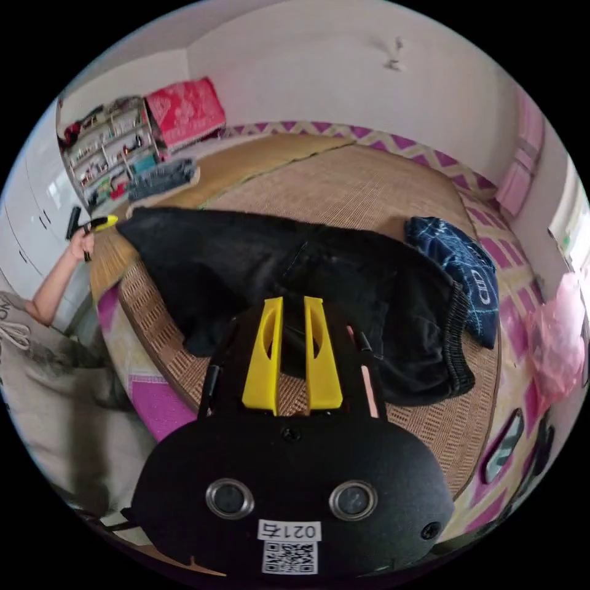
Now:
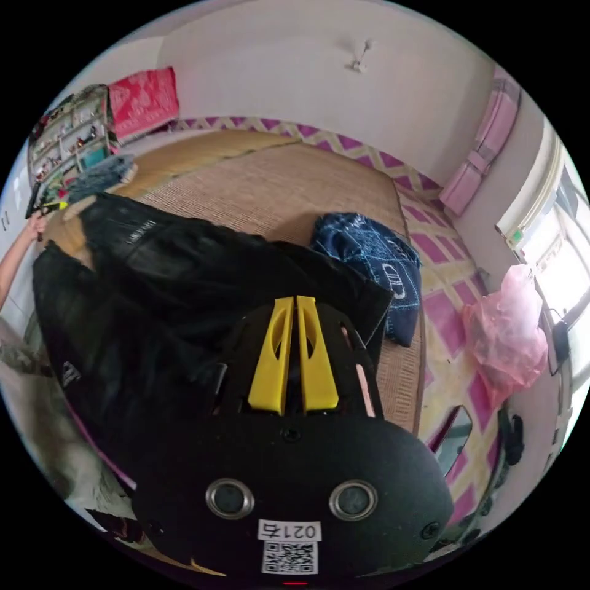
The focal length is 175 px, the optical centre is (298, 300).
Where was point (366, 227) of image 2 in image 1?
[449, 232]
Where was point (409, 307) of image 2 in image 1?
[492, 312]
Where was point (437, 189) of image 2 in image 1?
[492, 189]
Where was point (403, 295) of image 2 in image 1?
[488, 300]
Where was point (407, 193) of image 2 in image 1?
[466, 194]
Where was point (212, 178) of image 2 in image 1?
[289, 179]
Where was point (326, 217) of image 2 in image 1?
[413, 221]
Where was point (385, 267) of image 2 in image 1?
[473, 273]
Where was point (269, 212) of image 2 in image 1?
[359, 215]
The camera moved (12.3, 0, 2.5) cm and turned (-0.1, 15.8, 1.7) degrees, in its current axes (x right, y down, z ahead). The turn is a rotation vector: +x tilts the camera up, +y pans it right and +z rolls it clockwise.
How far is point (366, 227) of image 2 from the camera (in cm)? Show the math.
In image 1: (449, 232)
Lens distortion: too large to triangulate
Depth by eye ≈ 46.8 cm
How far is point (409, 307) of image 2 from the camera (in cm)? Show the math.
In image 1: (492, 312)
Lens distortion: too large to triangulate
Depth by eye ≈ 33.1 cm
